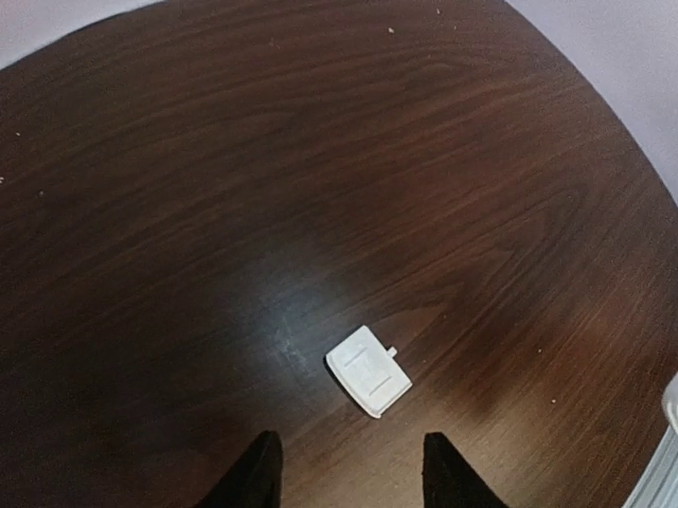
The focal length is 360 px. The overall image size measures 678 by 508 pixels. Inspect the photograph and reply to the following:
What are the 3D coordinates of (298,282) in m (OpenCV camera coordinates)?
(-0.031, 0.011, 0.221)

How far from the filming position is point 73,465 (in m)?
0.149

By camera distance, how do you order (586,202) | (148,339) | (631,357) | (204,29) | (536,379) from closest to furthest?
(148,339) < (536,379) < (631,357) < (204,29) < (586,202)

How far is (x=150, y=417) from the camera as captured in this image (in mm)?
173

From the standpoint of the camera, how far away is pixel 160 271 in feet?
0.668

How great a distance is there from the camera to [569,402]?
0.769ft

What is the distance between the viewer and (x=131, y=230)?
0.207 meters

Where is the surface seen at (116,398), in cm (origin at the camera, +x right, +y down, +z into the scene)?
(-13.8, 8.0, 17.1)

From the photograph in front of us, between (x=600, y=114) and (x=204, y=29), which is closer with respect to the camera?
(x=204, y=29)

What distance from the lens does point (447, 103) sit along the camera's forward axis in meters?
0.313

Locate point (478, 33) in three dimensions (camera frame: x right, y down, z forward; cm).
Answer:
(17.4, -31.0, 38.8)

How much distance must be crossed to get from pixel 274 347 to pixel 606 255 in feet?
1.065

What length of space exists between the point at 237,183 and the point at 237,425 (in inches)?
6.21

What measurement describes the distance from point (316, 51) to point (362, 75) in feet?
0.174

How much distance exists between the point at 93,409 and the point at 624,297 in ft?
1.484

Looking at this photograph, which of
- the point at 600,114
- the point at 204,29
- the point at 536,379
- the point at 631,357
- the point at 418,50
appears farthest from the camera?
the point at 600,114

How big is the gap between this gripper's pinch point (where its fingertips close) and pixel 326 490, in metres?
0.120

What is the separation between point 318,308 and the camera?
0.218 m

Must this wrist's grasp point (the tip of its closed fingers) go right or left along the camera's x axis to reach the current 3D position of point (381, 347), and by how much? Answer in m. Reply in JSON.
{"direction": "right", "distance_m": 0.020}

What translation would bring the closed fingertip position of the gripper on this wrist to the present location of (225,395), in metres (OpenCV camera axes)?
(-0.072, 0.022, 0.096)

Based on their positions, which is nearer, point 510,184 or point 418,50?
point 510,184

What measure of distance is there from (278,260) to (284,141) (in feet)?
0.316

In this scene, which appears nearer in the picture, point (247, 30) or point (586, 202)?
point (247, 30)

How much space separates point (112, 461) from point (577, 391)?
338 millimetres

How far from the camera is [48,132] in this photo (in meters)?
0.215

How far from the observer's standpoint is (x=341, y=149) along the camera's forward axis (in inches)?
10.39

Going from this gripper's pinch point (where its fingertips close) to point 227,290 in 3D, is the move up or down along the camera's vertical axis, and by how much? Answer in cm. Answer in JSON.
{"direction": "up", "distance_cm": 3.7}
